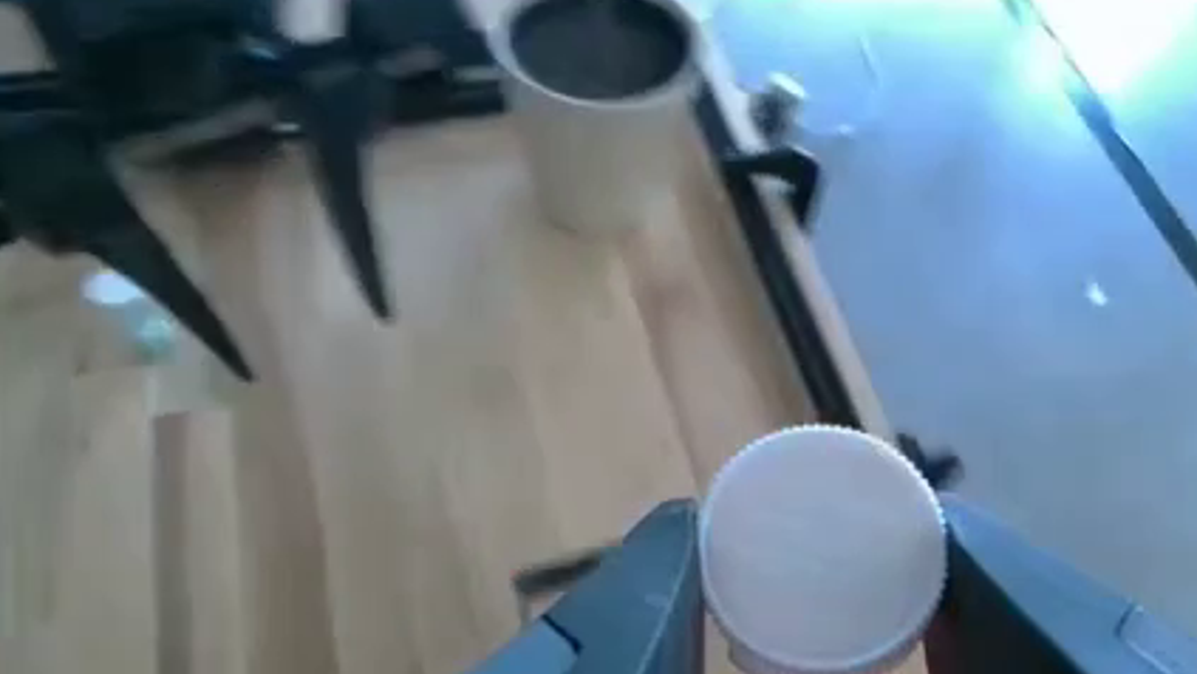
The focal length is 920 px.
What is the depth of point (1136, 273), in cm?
191.0
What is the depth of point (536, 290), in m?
0.642
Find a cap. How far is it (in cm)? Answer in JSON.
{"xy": [822, 522], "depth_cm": 9.5}
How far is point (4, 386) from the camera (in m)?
0.544
